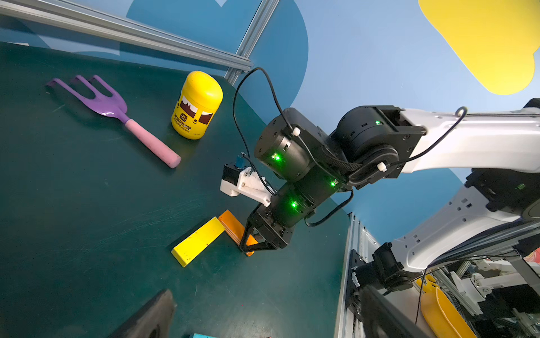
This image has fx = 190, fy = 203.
(1) What about the yellow block at pixel (199, 240), within 13 centimetres of the jaw tips? Return a boolean.
Solution: False
(2) How far are the gripper fingertips from the pink handle?
Solution: Around 30.7 centimetres, I'd say.
(3) the depth at the orange block at pixel (233, 227)?
Solution: Roughly 33.2 centimetres.
